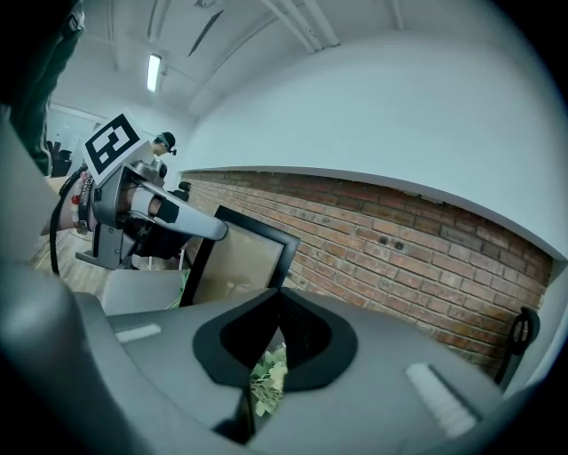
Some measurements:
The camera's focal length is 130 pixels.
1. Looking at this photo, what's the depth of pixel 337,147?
54.5 cm
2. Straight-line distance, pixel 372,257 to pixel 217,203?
146.5 cm
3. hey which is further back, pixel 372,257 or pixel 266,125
pixel 266,125
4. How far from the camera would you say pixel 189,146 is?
272.0 cm
